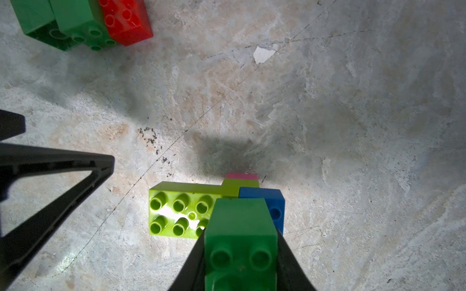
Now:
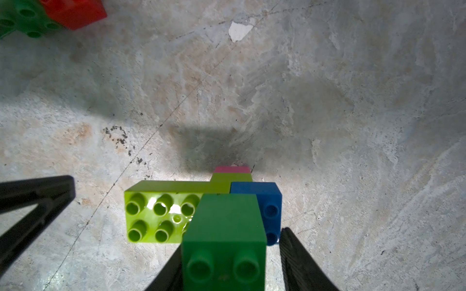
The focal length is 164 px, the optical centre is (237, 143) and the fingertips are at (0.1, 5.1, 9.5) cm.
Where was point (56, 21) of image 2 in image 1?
[114, 39]
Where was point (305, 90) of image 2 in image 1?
[319, 111]
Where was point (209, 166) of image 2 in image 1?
[224, 171]
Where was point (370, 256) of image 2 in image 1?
[375, 282]
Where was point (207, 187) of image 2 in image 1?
[220, 190]
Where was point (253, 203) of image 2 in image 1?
[263, 205]
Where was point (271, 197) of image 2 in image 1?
[275, 202]
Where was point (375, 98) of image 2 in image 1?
[388, 124]
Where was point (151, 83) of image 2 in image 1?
[182, 94]
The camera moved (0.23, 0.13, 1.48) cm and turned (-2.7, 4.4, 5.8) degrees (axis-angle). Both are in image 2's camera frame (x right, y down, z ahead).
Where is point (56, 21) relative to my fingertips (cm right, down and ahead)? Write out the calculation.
Same point in image 1: (114, 39)
Lens distortion: small
With the camera's turn undone = (114, 39) rotated by (2.7, -4.4, -5.8) degrees = (77, 35)
Parallax in x = 77 - 56 = 21 px
Pixels from centre = 77 - 237 = -160 px
Depth = (focal length * move right - pixels from centre * move ahead) / parallax = (164 * 0.23 - (-160) * 1.48) / 21 = (37.72 - (-236.8)) / 21 = 274.52 / 21 = 13.1 cm
Right of the camera ~ -14.5 cm
Down from the camera ~ -9.1 cm
Offset = (right, down, depth) - fingertips = (-14.5, -9.1, 13.1) - (0.1, 5.1, 9.5) = (-14.6, -14.2, 3.6) cm
Between the fingers? no
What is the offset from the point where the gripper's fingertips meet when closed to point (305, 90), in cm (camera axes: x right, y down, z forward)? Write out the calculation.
Same point in image 1: (319, 111)
Lens distortion: small
With the camera's turn undone = (319, 111) rotated by (2.7, -4.4, -5.8) degrees = (301, 97)
Parallax in y = 97 - 90 = 7 px, too small to triangulate
Depth by eye ~ 15.0 cm
Right of the camera ~ 6.2 cm
Down from the camera ~ -4.6 cm
Offset = (right, down, depth) - fingertips = (6.2, -4.6, 15.0) - (0.1, 5.1, 9.5) = (6.1, -9.7, 5.5) cm
Between the fingers? no
